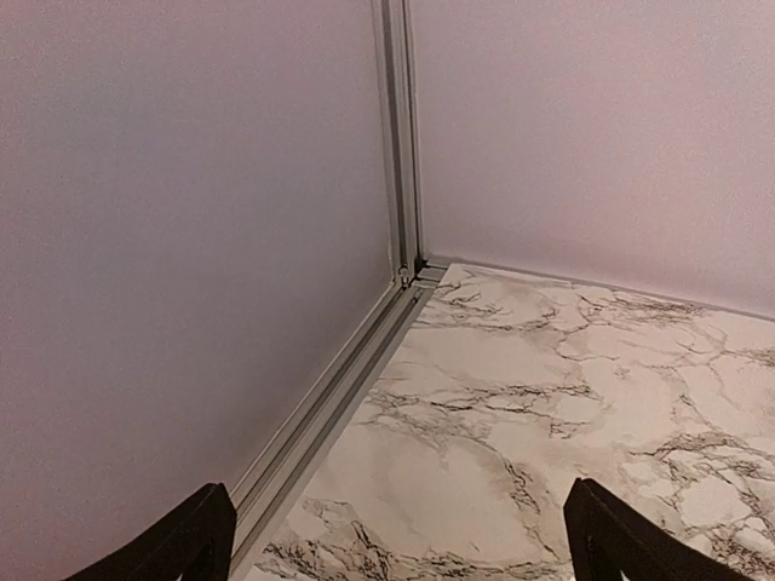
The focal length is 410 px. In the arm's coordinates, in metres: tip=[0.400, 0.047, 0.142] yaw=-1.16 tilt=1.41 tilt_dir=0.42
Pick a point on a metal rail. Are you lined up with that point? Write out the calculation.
Metal rail: pixel (328, 413)
Where the gripper would land if lowered straight down: below the image
Error right in the image ≈ -0.059 m
Error up in the image ≈ 0.155 m
Image right, in the arm's axes = (cos(yaw), sin(yaw)) = (cos(-1.16), sin(-1.16)) = (0.399, -0.917)
Image up, in the arm's axes = (-sin(yaw), cos(yaw)) = (0.917, 0.399)
Move = error right × image right + error up × image up = -0.059 × (0.399, -0.917) + 0.155 × (0.917, 0.399) = (0.119, 0.116) m
New position = tip + move = (0.400, 0.047) + (0.119, 0.116) = (0.519, 0.163) m
Distance to move = √(0.119² + 0.116²) = 0.166 m
Lined up (within 0.02 m)? 0.166 ≥ 0.02, so no
